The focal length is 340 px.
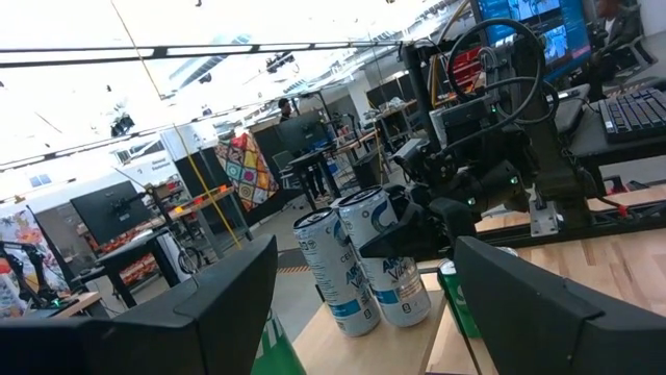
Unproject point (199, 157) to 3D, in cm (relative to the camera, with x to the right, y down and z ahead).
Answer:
(-207.5, -49.6, 510.4)

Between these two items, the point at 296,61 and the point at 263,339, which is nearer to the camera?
the point at 263,339

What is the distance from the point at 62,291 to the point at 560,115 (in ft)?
10.31

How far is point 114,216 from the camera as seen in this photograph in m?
2.78

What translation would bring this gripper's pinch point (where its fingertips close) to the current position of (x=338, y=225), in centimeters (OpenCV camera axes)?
(-0.7, 2.1, 27.9)

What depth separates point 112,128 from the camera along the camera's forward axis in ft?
14.79

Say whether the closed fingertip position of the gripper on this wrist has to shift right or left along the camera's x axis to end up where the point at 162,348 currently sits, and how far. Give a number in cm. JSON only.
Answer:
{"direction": "left", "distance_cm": 3.5}

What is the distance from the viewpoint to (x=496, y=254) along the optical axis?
87 millimetres

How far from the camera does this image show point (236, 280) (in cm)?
7.3

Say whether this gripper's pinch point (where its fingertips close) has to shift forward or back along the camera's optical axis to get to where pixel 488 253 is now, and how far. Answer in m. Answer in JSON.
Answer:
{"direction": "back", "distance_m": 0.021}

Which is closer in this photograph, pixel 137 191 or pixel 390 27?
pixel 137 191

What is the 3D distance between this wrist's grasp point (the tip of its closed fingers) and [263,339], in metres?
0.26

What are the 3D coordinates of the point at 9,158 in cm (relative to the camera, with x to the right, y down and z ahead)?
(-372.8, -36.1, 381.6)

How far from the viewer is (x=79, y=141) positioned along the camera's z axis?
14.251 feet

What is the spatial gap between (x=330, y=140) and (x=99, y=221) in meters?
2.87

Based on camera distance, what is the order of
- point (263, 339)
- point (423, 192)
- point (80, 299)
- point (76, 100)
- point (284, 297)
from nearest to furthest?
point (263, 339), point (423, 192), point (80, 299), point (284, 297), point (76, 100)

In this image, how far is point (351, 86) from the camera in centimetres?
550.1

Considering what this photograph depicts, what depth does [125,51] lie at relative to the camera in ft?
8.24

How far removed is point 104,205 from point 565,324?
3287 millimetres

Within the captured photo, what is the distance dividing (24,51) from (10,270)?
61.99 inches

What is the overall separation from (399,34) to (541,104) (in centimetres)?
535.2

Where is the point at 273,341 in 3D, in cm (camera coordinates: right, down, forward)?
(-6.2, 14.9, 33.3)

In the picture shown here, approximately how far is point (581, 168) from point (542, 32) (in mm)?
731

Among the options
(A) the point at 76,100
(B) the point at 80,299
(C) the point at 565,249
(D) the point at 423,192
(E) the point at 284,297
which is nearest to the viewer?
(D) the point at 423,192

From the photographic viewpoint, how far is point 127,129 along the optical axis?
460.6 centimetres

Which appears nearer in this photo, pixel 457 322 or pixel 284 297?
pixel 457 322

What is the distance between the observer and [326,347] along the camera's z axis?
418mm
